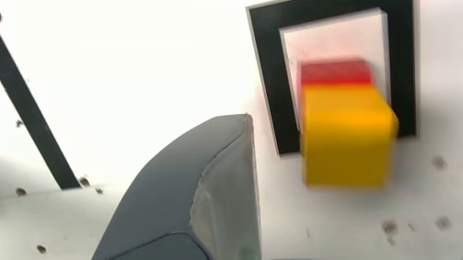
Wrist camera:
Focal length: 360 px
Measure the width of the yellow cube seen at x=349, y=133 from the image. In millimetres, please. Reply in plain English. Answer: The real width of the yellow cube seen at x=349, y=133 is roughly 42 millimetres.
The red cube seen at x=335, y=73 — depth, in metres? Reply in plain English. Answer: Measured from the camera, the red cube seen at x=335, y=73 is 0.203 metres away.
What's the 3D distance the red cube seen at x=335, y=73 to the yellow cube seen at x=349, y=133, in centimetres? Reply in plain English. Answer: Going straight from the red cube seen at x=335, y=73 to the yellow cube seen at x=349, y=133 covers 5.3 centimetres.
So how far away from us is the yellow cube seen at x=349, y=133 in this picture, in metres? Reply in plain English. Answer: Measured from the camera, the yellow cube seen at x=349, y=133 is 0.164 metres away.
